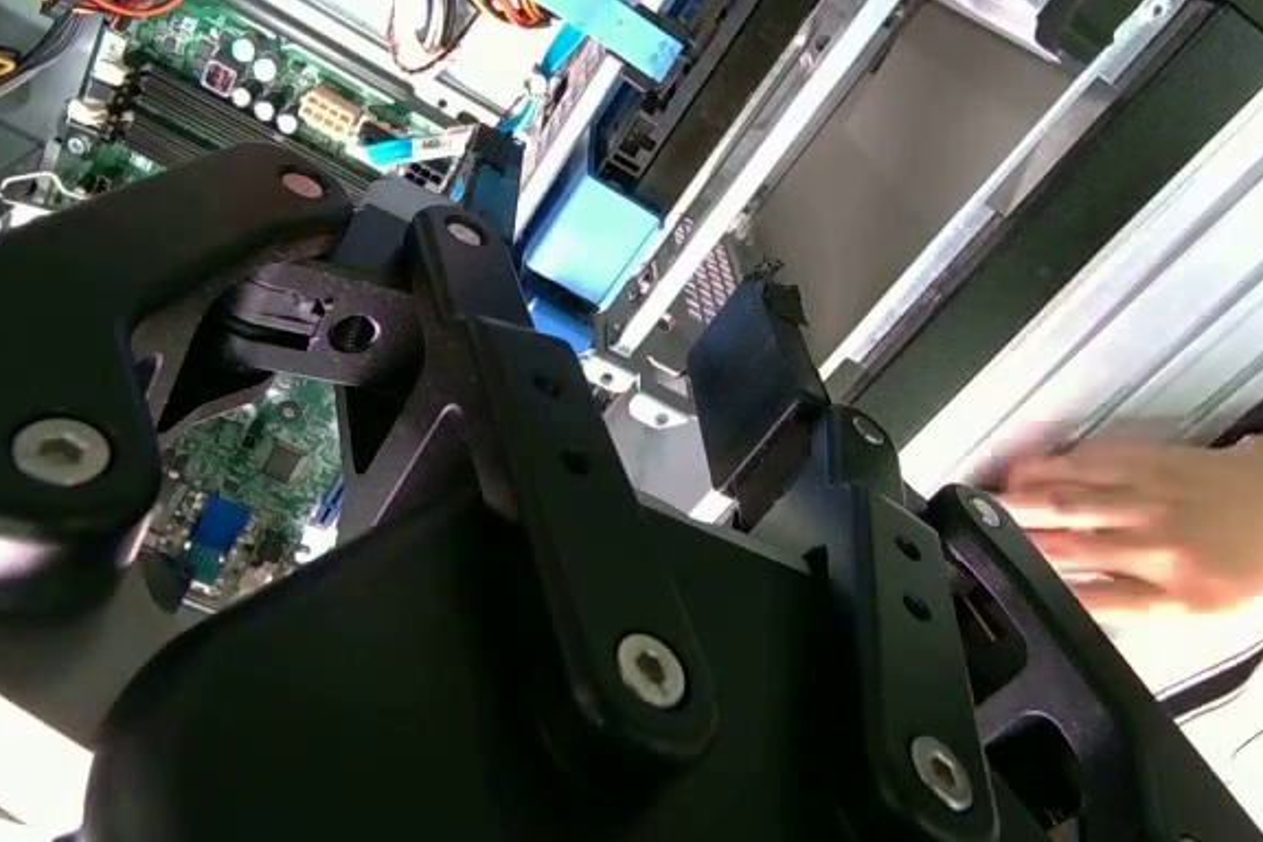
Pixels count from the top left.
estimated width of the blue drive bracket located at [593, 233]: 2.3 centimeters.
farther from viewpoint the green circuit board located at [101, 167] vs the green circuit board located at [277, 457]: The green circuit board located at [277, 457].
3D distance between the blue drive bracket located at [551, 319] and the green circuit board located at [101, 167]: 23.8 centimeters.
